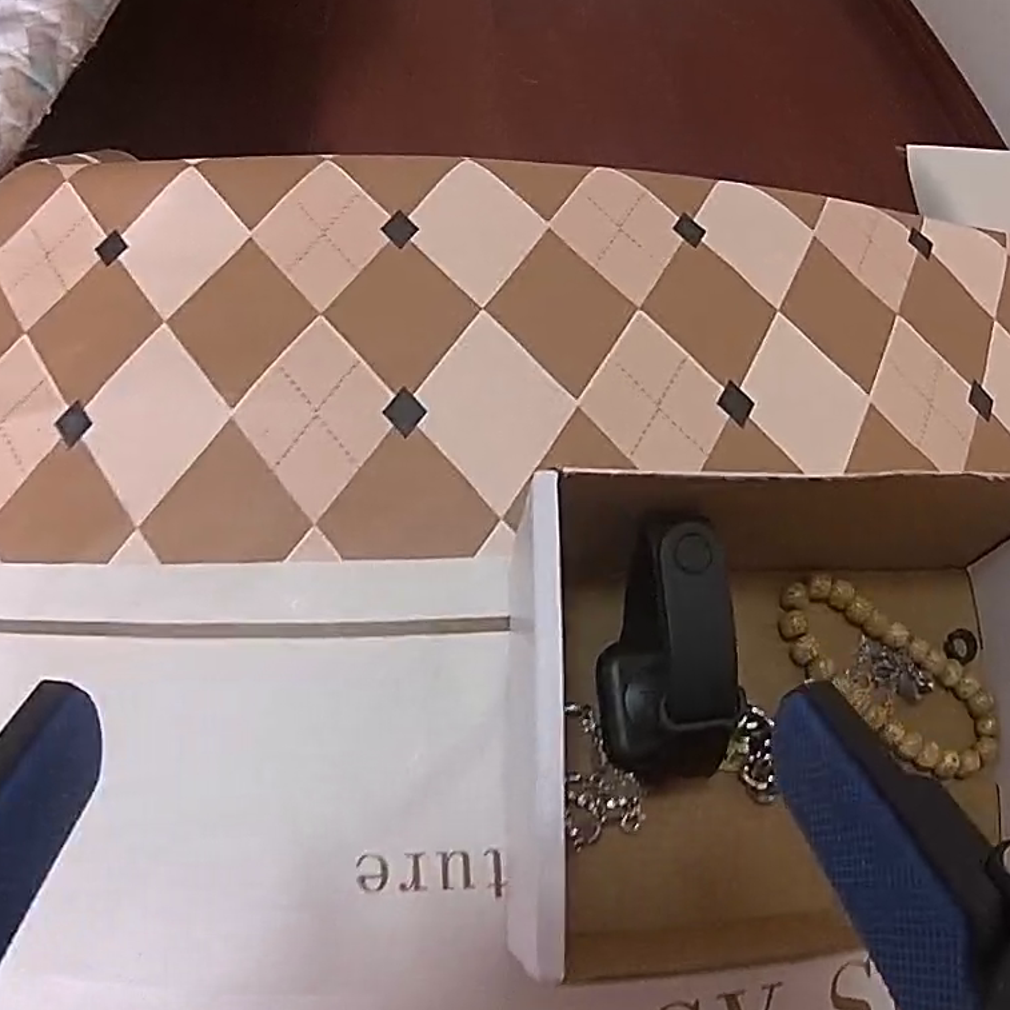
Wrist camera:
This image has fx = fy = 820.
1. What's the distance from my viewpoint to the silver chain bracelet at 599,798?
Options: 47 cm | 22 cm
22 cm
